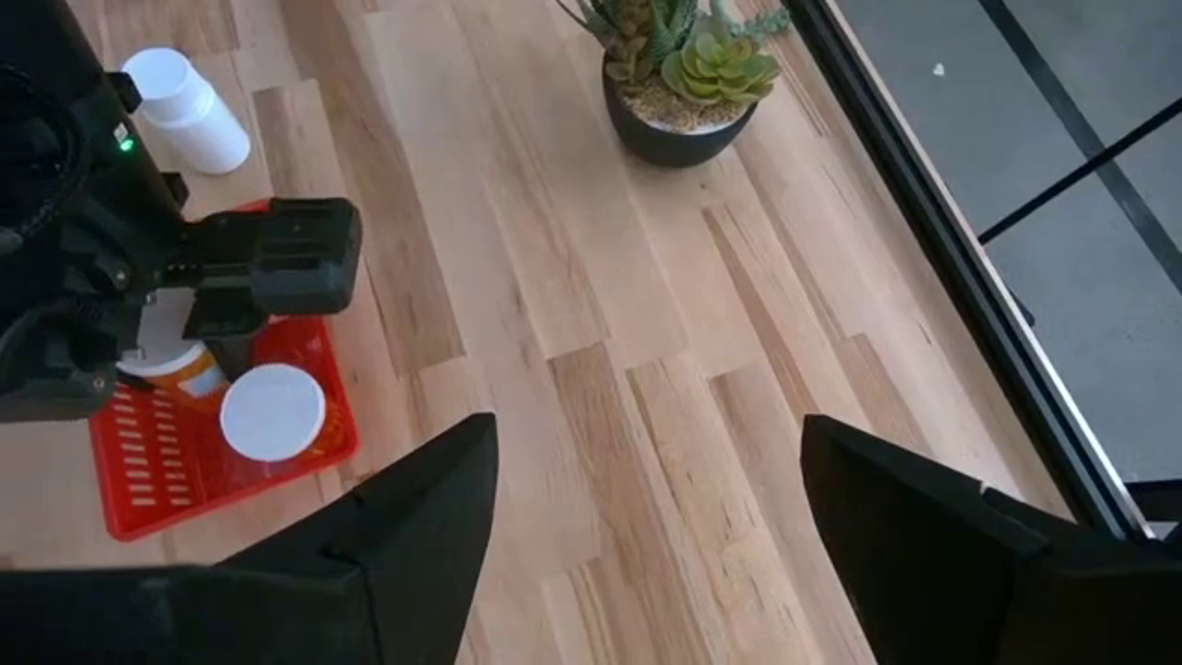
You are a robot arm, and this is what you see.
the white cap at 272,405 width - 4.6 cm.
the white cap at 272,405 distance from viewpoint - 28.0 cm.
